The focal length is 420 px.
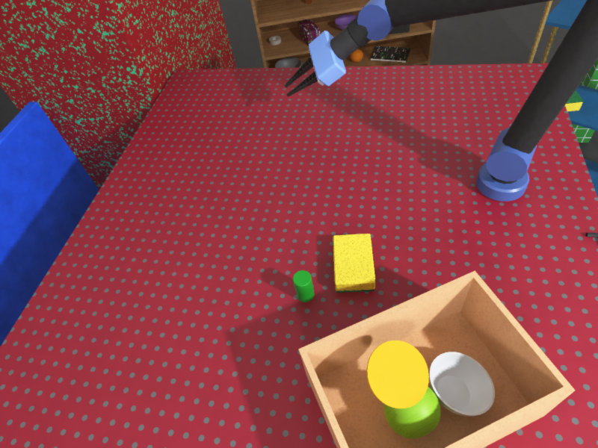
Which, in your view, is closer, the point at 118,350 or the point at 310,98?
the point at 118,350

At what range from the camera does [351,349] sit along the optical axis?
66.3cm

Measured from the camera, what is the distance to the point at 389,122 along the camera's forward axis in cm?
109.3

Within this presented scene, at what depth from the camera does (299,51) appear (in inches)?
82.16

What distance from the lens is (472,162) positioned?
3.169 ft

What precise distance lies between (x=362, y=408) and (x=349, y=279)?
0.220 metres

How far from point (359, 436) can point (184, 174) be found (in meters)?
0.728

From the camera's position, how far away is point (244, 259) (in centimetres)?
87.1

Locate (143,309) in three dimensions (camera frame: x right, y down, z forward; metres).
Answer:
(-0.305, 0.168, 0.824)

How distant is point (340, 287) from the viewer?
30.61 inches

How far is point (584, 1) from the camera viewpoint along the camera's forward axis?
1.310m

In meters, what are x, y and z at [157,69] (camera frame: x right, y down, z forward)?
(-0.446, -0.488, 1.318)

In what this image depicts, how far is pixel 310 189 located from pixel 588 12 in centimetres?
58.4

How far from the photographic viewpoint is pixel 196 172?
3.481 feet

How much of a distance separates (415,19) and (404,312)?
56.4cm

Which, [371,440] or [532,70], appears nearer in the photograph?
[371,440]

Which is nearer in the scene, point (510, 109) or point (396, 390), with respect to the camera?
point (396, 390)
